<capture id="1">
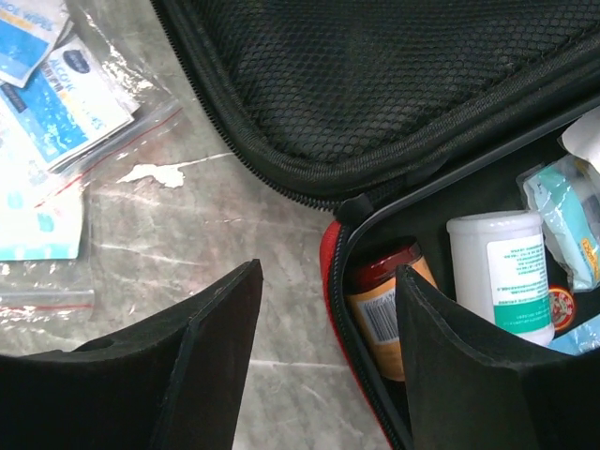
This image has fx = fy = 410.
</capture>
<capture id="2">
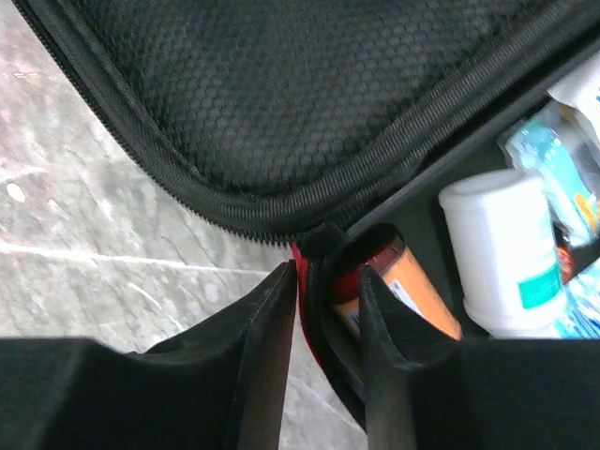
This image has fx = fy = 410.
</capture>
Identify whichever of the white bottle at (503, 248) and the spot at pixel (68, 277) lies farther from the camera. The spot at pixel (68, 277)
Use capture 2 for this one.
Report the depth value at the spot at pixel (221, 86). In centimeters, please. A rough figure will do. Approx. 12 cm
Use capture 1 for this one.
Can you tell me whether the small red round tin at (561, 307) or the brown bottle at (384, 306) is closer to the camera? The brown bottle
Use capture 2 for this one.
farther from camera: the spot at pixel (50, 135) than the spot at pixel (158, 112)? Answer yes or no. Yes
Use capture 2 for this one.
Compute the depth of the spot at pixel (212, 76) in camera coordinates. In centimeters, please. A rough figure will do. Approx. 12 cm
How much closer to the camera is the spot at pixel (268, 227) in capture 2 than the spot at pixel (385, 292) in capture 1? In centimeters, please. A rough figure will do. 7 cm
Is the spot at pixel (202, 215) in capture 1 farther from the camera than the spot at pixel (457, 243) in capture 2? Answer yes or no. Yes
